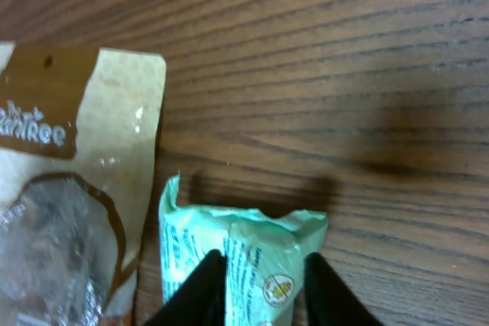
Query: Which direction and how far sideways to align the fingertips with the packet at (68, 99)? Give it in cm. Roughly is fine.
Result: Estimate: 11 cm left.
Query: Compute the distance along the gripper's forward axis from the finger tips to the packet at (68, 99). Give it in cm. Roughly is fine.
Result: Looks like 9 cm.
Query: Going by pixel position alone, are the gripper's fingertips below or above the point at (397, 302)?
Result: In the image, the gripper's fingertips are above the point at (397, 302).
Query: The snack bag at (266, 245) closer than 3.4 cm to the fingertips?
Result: yes
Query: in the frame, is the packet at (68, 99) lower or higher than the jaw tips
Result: The packet at (68, 99) is higher in the frame.
